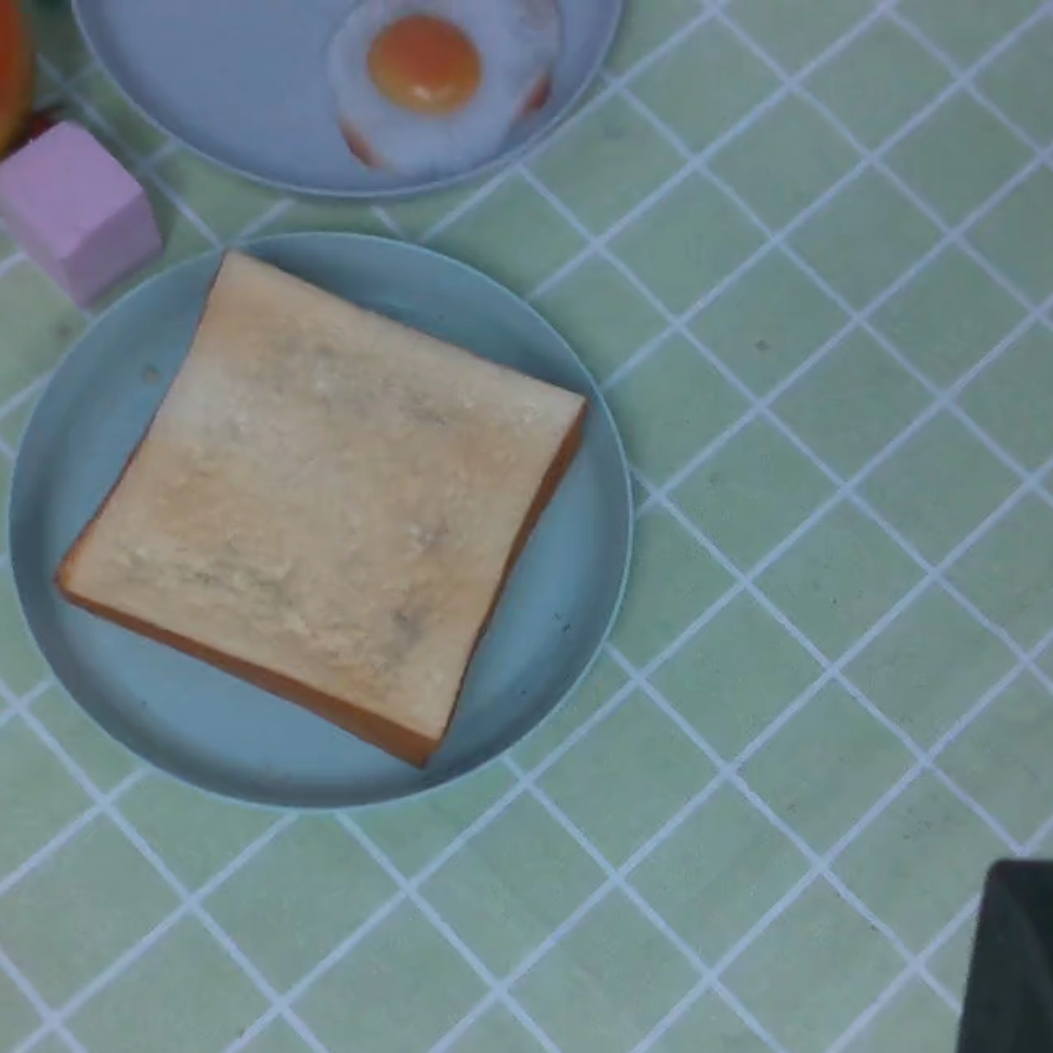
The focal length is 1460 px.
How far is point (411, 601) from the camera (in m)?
0.429
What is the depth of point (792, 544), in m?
0.495
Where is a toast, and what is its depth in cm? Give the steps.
Pixel: (300, 541)
Opposite edges: (154, 418), (503, 583)
Span in pixels = √((503 − 154)² + (583 − 418)²) = 386 px
Physical span ≈ 11.6 cm
Distance = focal length × physical span / span in pixels = 1460 × 11.6 / 386 = 43.9 cm
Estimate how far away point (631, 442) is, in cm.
50.6
